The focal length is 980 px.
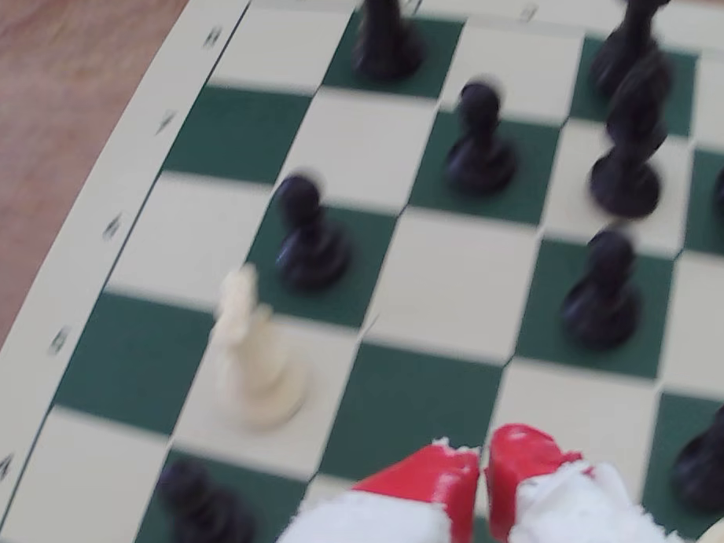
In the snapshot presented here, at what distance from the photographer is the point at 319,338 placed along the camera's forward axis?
240mm

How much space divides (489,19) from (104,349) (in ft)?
0.505

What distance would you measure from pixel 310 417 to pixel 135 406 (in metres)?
0.045

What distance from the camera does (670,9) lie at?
11.36 inches

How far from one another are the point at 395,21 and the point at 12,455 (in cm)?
16.0

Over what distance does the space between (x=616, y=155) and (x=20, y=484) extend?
0.174m

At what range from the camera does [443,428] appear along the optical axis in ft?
0.730

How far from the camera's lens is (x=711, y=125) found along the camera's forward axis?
26.2cm

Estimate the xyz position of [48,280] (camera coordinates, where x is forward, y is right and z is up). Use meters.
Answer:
(0.260, -0.088, -0.003)

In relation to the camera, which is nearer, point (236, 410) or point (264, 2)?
point (236, 410)

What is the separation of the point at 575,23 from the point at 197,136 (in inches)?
4.76

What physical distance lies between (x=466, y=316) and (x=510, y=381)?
0.83 inches

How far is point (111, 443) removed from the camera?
0.754 ft

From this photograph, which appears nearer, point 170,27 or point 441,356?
point 441,356

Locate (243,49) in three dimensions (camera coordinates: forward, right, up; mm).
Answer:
(300, -38, 70)

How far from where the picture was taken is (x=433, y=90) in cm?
28.1

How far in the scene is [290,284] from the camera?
24.9cm

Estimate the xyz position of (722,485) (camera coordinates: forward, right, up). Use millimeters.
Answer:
(197, 79, -47)

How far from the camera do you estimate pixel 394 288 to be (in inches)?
9.65

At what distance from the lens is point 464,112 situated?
24.1 centimetres

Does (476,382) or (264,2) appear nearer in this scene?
(476,382)
